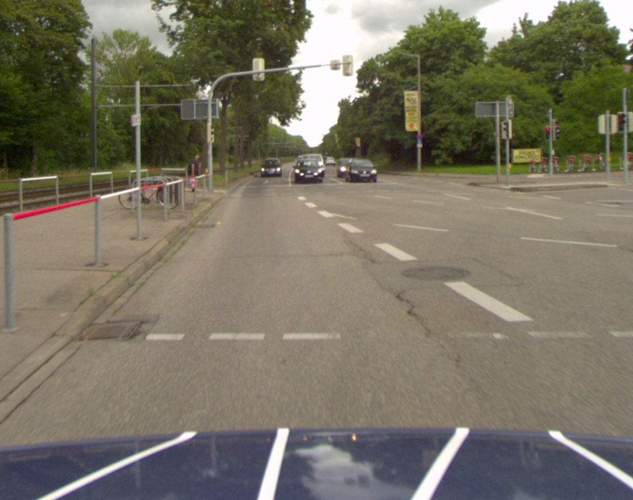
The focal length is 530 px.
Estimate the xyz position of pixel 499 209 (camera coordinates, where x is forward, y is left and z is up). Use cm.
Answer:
(1423, -471, 110)

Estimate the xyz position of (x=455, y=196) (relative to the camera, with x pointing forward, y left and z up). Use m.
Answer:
(18.41, -4.66, 1.89)

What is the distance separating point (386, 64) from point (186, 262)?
49.6 meters

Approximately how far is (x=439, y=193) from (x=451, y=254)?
11.9m

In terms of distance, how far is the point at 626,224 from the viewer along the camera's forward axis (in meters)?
11.3

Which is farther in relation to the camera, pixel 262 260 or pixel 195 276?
pixel 262 260

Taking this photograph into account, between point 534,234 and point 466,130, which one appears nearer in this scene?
point 534,234

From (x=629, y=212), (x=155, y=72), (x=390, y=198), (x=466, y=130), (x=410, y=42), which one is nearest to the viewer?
(x=629, y=212)

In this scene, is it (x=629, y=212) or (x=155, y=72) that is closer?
(x=629, y=212)

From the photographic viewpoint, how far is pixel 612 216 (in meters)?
12.6

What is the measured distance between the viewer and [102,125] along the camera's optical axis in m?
44.2

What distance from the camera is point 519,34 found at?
2085 inches

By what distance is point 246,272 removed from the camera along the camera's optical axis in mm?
8108

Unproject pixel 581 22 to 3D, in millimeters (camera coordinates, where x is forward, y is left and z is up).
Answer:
(47384, -24034, 20723)

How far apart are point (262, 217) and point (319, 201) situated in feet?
9.79

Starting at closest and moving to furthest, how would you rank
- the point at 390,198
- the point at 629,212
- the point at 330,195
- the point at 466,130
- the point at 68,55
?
the point at 629,212
the point at 390,198
the point at 330,195
the point at 68,55
the point at 466,130

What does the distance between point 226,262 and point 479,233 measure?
483 centimetres

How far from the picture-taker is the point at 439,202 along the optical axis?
16.2 meters

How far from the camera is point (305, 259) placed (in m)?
8.89

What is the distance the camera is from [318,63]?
2380cm

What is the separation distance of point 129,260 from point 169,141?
59299 millimetres

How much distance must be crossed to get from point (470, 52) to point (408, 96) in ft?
28.2

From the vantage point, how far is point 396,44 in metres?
59.7
